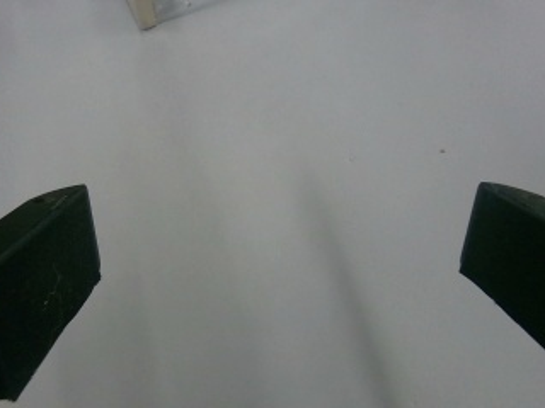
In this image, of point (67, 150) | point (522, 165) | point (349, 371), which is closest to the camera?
point (349, 371)

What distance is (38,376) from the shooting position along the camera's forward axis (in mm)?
177

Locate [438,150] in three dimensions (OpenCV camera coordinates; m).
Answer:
(0.087, -0.028, 0.198)

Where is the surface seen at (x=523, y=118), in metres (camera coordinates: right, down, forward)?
(0.132, -0.045, 0.201)

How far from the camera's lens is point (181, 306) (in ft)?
0.600

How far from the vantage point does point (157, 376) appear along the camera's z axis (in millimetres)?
174

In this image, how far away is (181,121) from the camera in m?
0.214

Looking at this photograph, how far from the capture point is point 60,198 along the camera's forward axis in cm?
7.7

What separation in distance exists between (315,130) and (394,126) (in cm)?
4.2

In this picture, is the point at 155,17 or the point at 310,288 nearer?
the point at 310,288

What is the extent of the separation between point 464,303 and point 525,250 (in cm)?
11.2

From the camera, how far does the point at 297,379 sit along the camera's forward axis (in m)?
0.170

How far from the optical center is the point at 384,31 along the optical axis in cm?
22.3

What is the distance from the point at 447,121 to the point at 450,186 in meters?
0.037

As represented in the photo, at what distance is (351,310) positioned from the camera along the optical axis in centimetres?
17.7

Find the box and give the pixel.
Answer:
(157, 9)

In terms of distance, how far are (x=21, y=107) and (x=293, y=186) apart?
0.591 ft

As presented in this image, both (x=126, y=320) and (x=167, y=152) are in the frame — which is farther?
(x=167, y=152)
